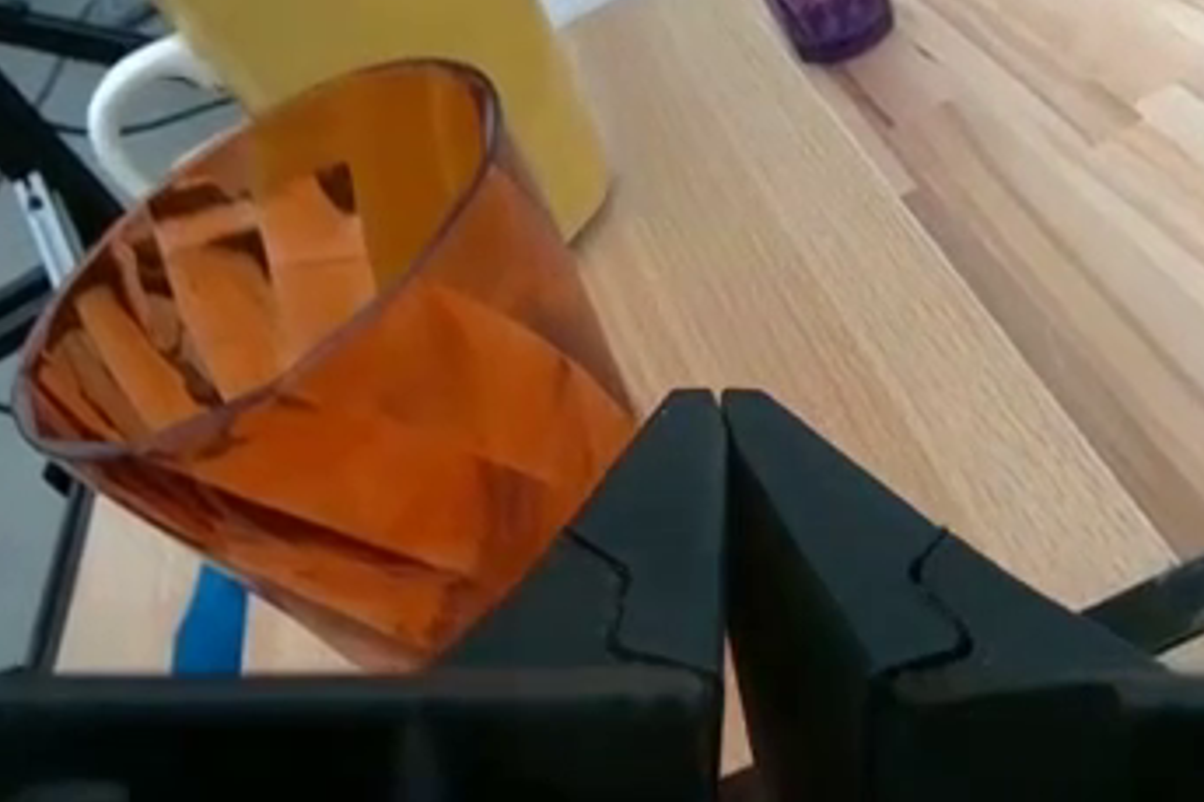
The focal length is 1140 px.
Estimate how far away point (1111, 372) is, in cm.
40.9
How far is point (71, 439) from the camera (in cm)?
17.2
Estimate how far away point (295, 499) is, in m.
0.158
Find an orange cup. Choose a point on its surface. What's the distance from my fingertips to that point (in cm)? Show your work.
Where the fingertips would meet: at (732, 433), depth ≈ 10.9 cm
Orange cup: at (337, 358), depth ≈ 14.8 cm
Forward = object depth - fingertip depth = 14.8 - 10.9 = 3.9 cm
Right of the fingertips ≈ -4.8 cm
Down from the fingertips ≈ -0.3 cm
Total distance = √(forward² + right² + down²) = √(3.9² + (-4.8)² + (-0.3)²) = 6.2 cm
